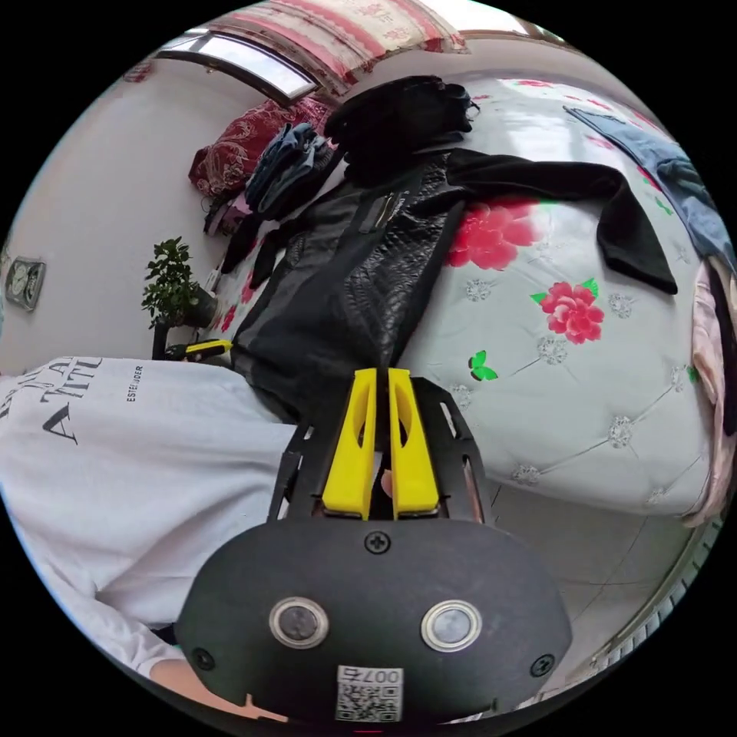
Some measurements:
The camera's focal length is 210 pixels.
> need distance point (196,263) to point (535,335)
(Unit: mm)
2030
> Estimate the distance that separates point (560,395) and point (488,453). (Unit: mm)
119
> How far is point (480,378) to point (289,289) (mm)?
521
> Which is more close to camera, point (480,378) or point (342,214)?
point (480,378)
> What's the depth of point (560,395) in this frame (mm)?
202
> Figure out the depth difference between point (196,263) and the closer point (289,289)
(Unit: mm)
671
